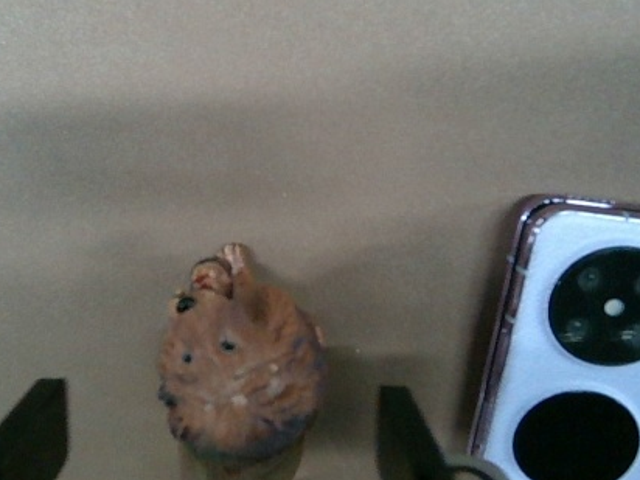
Depth reading at the pale lavender phone @ <614, 364>? (Unit: centimetres)
around 15.6 centimeters
Determine the distance from the pale lavender phone @ <614, 364> to point <417, 469>. (Unit: centimetres)
around 6.5 centimeters
The lion statue @ <233, 376> closer than point <367, 104>? True or false?
true
What distance is point <600, 190> from the camera at? (Unit: centimetres)
around 16.1 centimeters
